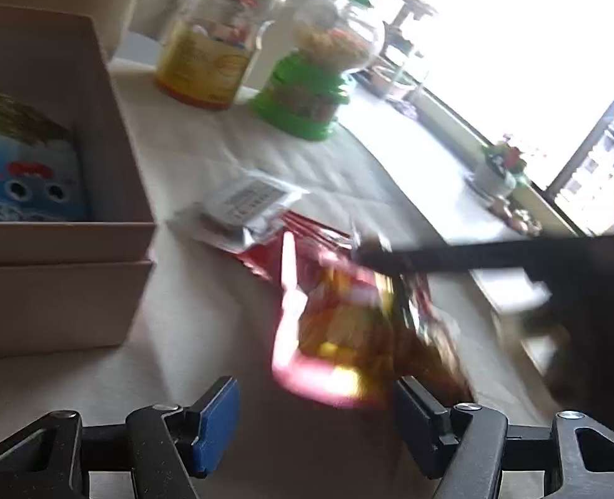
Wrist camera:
[request] the depth at the silver packet located at x=245, y=211?
[reply] 279 mm
[request] What's the z-distance of the pink box located at x=1, y=248 from the camera?
[reply] 117 mm
[request] Which has the lower depth value, the point at x=455, y=168 or the point at x=79, y=260?
[reply] the point at x=79, y=260
[request] Checking: how far is the point at x=104, y=113 from my camera right now?
[reply] 200 mm
[request] Which is at less depth: the point at x=355, y=417 or the point at x=155, y=71?
[reply] the point at x=355, y=417
[request] Tell me how far into the scene the point at x=468, y=17 sits, measured from the camera.
[reply] 2861 mm
[request] Does the gap between the lens and the point at x=225, y=368 exceed 400 mm?
[reply] no
